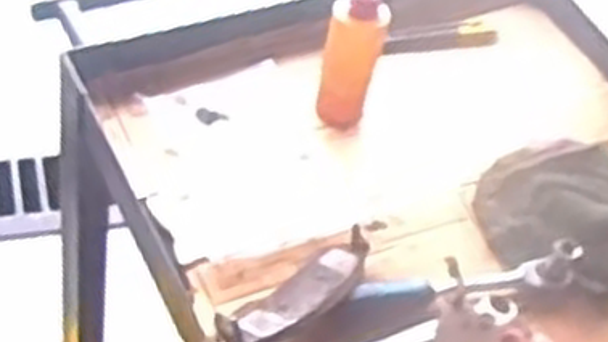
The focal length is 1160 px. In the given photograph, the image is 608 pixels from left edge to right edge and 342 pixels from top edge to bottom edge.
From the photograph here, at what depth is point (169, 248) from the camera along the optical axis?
86.4cm

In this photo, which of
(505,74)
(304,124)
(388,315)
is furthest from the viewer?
(505,74)

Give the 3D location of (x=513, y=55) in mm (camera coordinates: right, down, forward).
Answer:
(188, -104, 1057)

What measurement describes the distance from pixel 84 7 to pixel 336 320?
0.374 m

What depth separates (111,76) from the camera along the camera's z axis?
955 mm

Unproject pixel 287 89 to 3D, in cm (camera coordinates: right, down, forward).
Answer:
(-1.4, -6.9, 98.2)

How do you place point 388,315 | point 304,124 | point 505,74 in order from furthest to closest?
1. point 505,74
2. point 304,124
3. point 388,315

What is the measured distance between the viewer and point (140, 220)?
85.3cm

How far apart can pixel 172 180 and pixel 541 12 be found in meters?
0.381

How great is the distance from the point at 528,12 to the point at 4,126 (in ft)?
3.909

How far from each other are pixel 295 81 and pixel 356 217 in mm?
150

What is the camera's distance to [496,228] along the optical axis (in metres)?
0.909

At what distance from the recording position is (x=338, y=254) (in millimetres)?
855

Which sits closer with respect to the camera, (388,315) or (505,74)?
(388,315)

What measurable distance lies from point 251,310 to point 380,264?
115 millimetres

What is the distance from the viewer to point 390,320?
32.91 inches

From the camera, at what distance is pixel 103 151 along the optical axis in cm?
89.1

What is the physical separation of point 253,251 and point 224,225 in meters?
0.037

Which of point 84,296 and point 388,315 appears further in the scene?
point 84,296

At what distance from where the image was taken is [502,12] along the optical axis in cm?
105.3

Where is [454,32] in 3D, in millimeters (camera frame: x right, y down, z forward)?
(134, -124, 1049)

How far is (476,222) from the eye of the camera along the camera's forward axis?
0.921m

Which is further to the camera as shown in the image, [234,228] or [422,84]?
[422,84]
